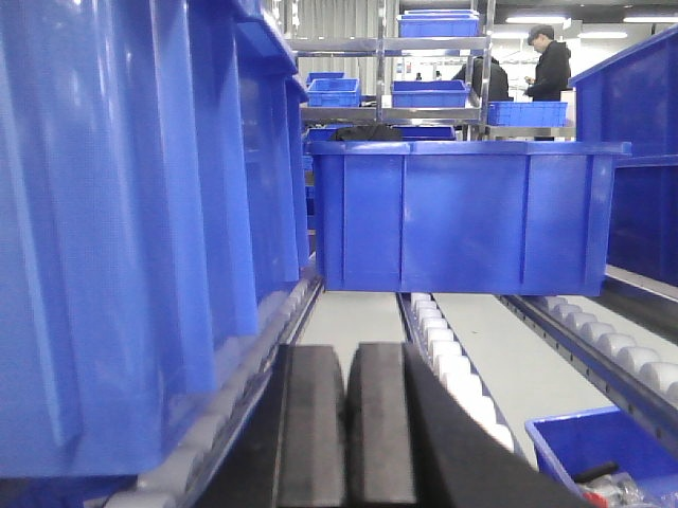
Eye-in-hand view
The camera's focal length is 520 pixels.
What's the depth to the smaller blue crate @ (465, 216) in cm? 58.9
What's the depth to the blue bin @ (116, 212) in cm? 18.4
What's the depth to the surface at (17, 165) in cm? 17.3
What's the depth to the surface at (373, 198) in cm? 59.4
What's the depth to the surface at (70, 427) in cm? 19.3
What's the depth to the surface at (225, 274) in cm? 28.5
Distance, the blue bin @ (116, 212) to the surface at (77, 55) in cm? 5.3
